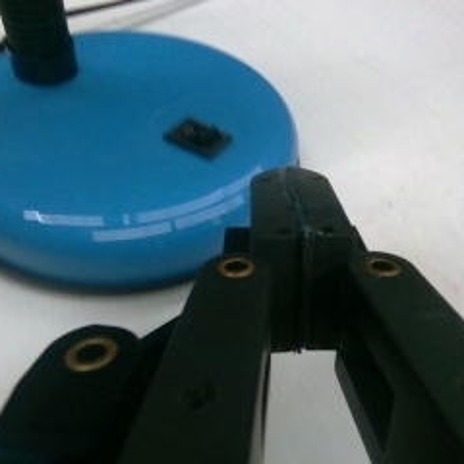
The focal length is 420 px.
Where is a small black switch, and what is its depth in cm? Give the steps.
Position in the image: (198, 138)
Edges: (174, 127), (222, 147)
Apparent size = sqrt((222 - 174)^2 + (147 - 127)^2) = 52 px
Physical size ≈ 2.0 cm
Distance from the camera = focal length * physical size / apparent size = 420 * 2.0 / 52 = 16.2 cm
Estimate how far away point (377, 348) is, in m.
0.066
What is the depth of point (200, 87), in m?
0.180
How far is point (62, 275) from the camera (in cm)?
13.3
